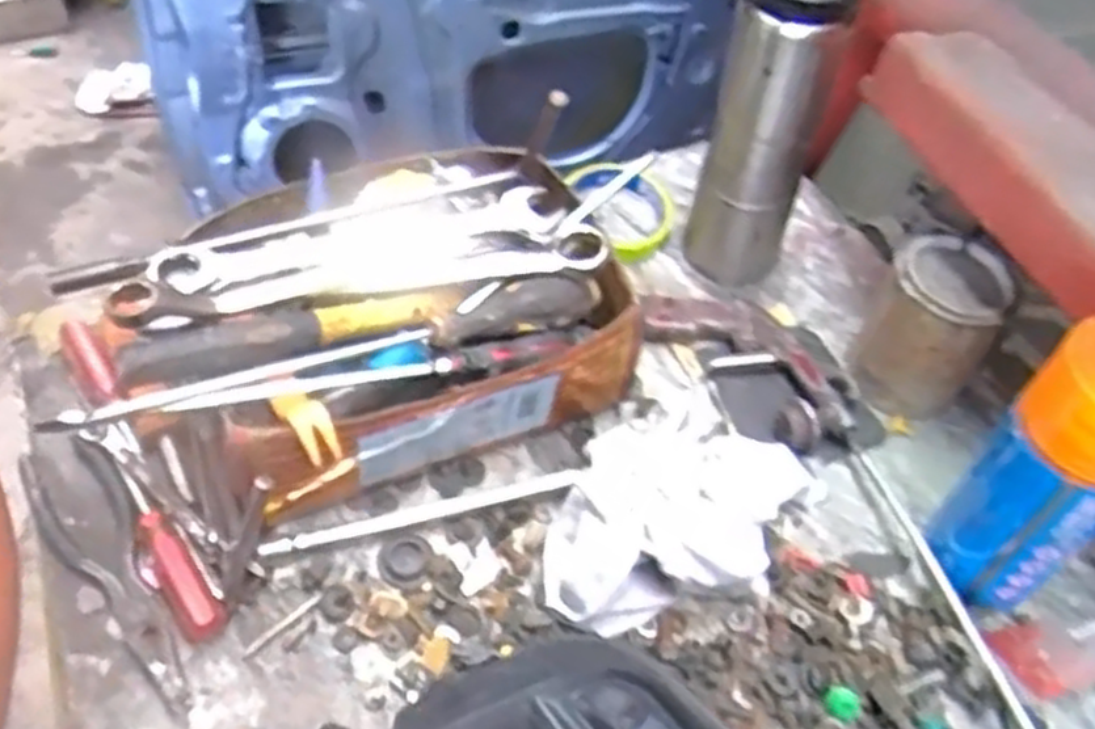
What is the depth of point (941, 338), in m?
0.617
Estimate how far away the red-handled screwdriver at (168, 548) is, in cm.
57.8
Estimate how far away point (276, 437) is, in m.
0.562
